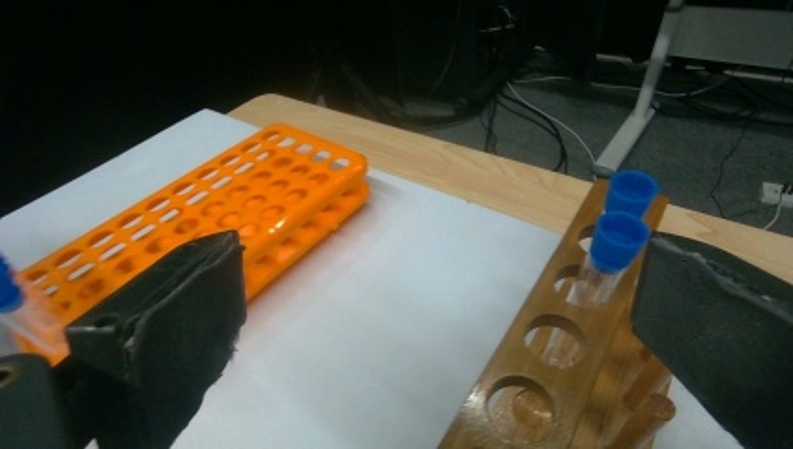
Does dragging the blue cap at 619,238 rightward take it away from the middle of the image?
yes
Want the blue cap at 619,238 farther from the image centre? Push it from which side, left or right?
left
